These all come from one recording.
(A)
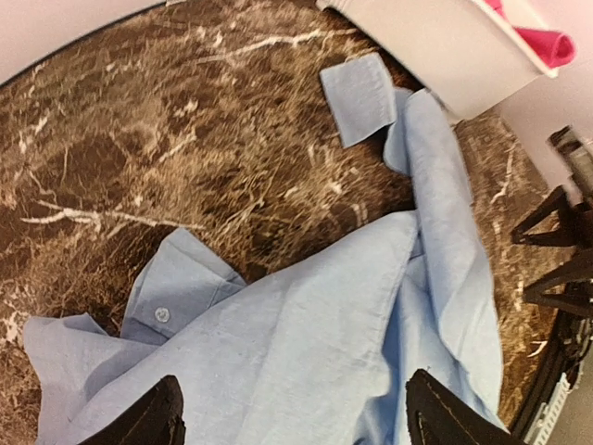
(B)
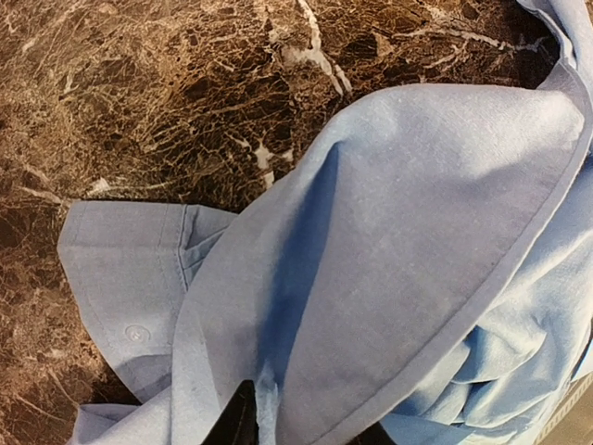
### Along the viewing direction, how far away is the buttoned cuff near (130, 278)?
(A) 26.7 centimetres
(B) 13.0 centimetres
B

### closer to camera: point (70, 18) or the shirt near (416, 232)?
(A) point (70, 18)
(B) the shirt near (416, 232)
B

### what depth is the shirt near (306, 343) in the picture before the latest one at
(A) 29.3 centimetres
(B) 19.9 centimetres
B

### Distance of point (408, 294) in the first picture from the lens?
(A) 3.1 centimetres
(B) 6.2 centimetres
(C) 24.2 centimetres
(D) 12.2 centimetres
C

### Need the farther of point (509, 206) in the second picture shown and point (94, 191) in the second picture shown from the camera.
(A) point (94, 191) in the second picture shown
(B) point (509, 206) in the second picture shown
A

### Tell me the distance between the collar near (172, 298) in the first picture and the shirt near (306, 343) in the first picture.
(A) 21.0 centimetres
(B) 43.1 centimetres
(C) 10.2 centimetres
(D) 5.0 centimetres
C

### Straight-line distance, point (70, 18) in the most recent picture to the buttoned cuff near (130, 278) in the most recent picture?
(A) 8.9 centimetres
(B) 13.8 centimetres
B

